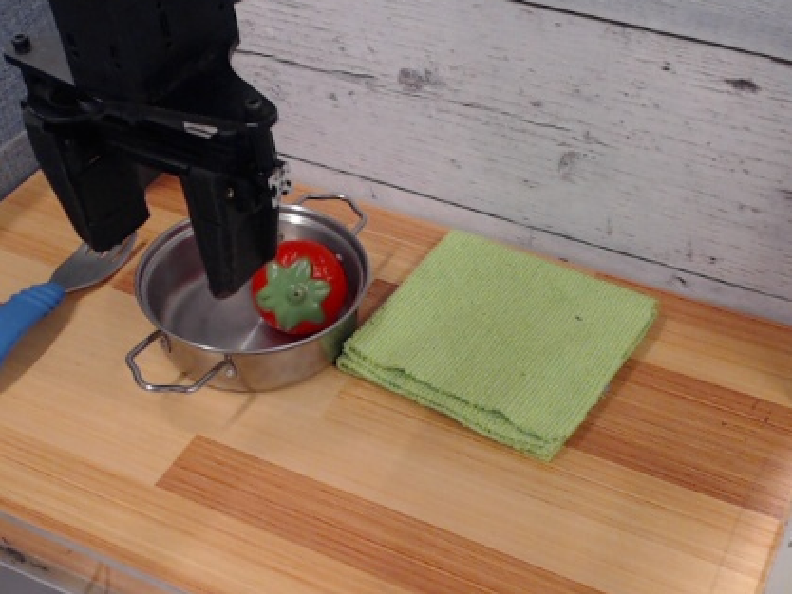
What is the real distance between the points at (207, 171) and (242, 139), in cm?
1.4
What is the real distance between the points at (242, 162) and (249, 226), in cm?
3.2
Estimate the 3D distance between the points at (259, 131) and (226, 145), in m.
0.012
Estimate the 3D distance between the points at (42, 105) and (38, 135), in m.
0.010
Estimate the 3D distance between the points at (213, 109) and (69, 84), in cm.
5.1
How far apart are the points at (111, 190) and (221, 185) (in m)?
0.074
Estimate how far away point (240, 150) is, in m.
0.331
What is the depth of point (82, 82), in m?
0.337
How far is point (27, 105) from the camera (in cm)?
37.2
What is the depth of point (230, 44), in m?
0.350
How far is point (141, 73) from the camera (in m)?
0.324
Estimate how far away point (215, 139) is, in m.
0.332
